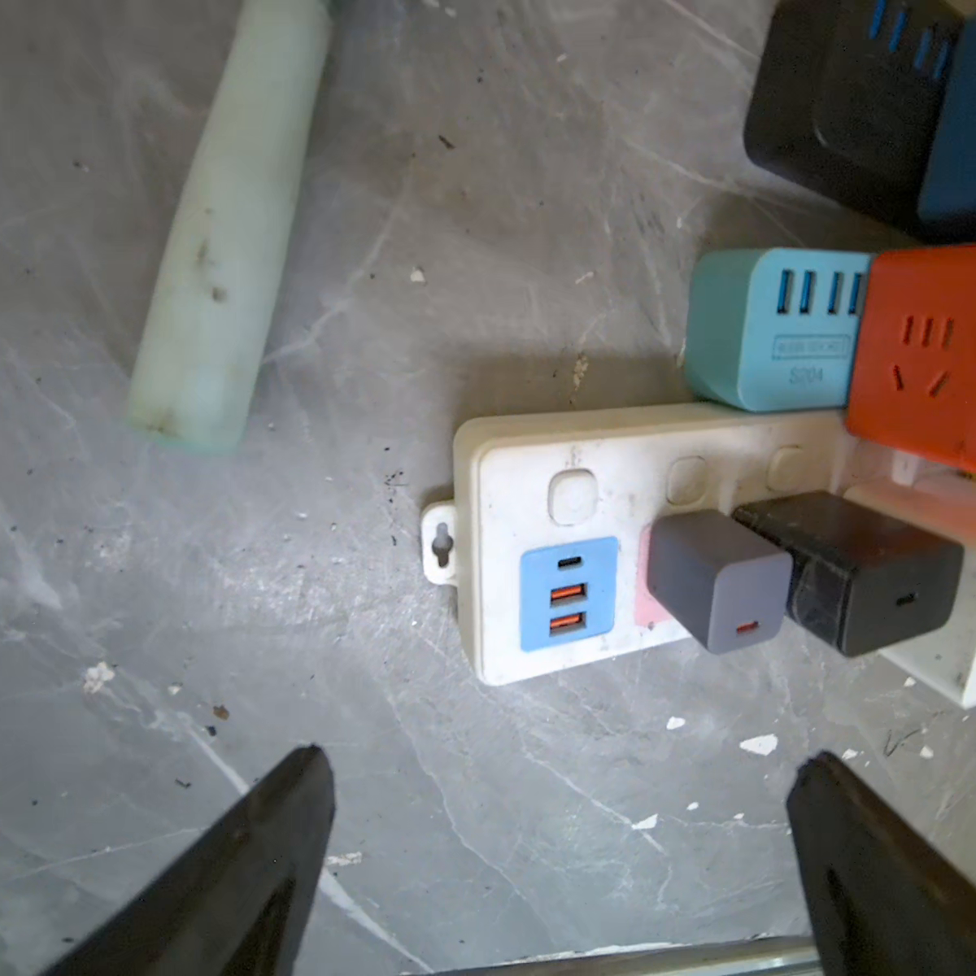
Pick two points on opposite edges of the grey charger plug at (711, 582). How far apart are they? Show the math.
Physical span ≈ 3.3 cm
Opposite edges: (683, 627), (747, 529)
Span in pixels = √((747 − 683)² + (627 − 529)²) = 117 px
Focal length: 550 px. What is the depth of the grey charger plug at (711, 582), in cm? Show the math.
Depth = focal length × physical span / span in pixels = 550 × 3.3 / 117 = 15.5 cm
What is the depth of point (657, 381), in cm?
19.3
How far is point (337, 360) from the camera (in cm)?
15.4
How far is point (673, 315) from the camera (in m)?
0.188
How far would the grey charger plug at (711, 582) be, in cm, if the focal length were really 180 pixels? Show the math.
Depth = focal length × physical span / span in pixels = 180 × 3.3 / 117 = 5.1 cm
